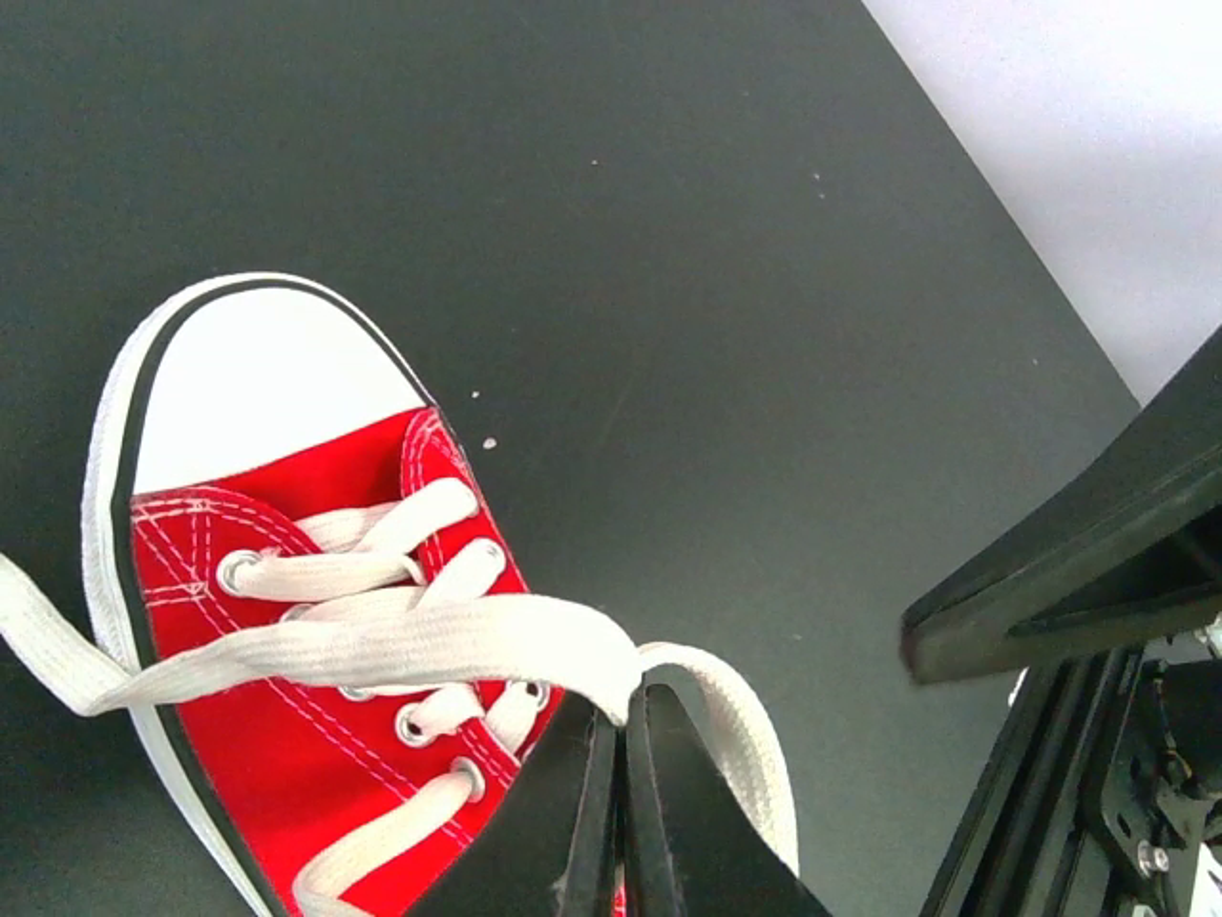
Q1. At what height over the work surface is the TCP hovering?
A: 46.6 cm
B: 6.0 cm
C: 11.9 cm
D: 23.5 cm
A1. C

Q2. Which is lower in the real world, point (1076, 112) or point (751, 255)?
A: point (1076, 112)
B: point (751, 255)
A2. B

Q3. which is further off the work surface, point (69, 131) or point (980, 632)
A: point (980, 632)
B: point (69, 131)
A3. A

